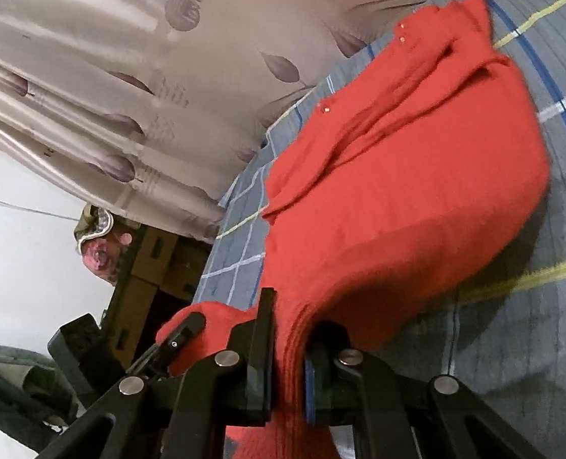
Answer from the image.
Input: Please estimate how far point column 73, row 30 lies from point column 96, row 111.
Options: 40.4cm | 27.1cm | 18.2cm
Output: 27.1cm
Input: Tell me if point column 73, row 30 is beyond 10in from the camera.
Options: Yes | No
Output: Yes
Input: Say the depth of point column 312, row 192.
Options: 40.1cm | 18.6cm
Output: 40.1cm
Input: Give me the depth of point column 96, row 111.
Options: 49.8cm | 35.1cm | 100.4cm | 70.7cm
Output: 70.7cm
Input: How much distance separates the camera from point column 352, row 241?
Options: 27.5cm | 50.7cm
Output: 27.5cm
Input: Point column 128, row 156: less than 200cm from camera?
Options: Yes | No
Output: Yes
